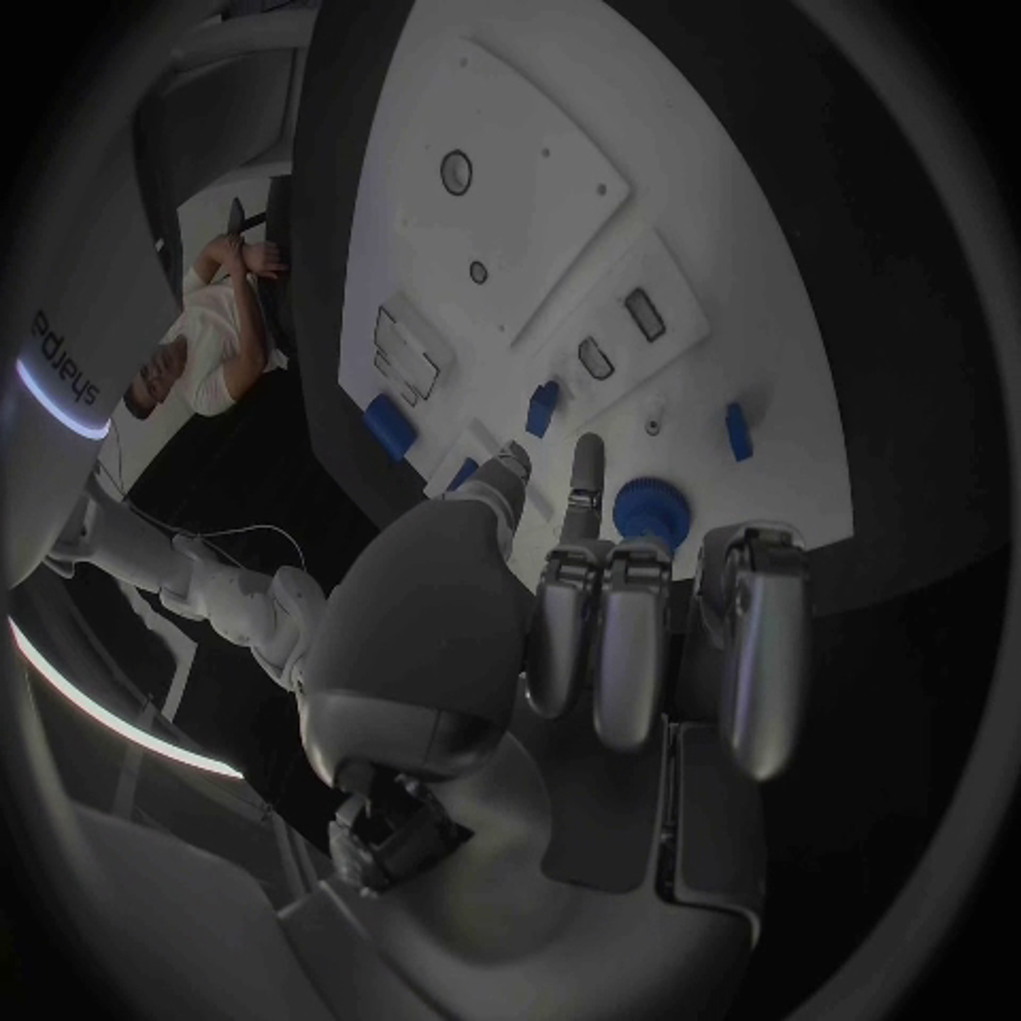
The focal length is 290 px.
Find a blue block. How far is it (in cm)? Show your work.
Position in the image: (383, 420)
Edge pixels: (371, 404), (407, 448)
Size in the image = √((407 - 371)² + (448 - 404)²) = 57 px
True size ≈ 5.6 cm
Depth = focal length · true size / size in the image = 290 · 5.6 / 57 = 28.5 cm
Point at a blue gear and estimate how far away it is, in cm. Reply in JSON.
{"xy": [658, 509], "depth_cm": 19.1}
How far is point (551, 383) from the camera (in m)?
0.178
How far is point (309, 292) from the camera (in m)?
0.249
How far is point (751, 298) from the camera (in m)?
0.097
